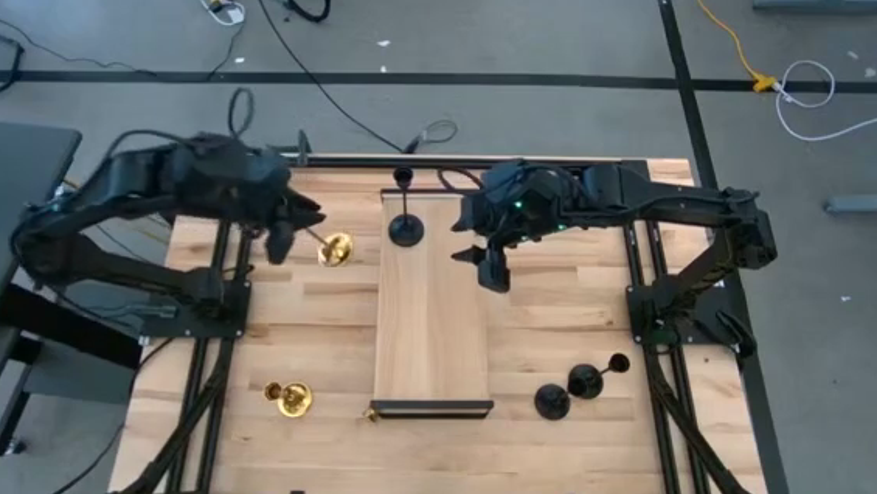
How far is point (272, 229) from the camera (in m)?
0.636
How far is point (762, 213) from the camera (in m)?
0.682
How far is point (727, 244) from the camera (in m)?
0.703
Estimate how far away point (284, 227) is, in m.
0.636
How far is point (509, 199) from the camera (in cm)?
59.3
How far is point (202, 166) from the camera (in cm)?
55.0
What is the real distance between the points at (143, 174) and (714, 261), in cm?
79.7
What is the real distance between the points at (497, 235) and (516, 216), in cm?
3.6
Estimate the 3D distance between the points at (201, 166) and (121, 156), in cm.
11.3
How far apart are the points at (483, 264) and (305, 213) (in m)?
0.263
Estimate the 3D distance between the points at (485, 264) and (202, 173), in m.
0.369
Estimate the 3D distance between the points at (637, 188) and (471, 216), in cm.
20.8
